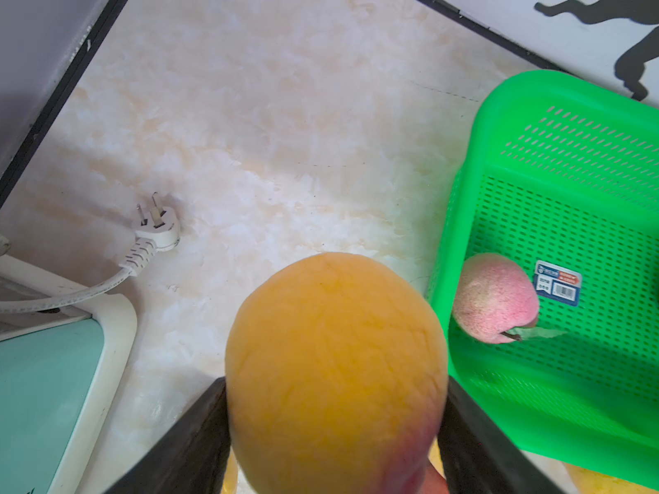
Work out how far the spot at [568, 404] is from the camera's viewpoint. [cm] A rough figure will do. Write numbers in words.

twenty-five centimetres

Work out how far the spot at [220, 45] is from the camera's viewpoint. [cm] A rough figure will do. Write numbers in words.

twenty-nine centimetres

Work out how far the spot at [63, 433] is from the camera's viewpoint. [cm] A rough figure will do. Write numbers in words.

twenty-one centimetres

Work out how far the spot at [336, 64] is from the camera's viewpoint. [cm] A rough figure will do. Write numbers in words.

thirty centimetres

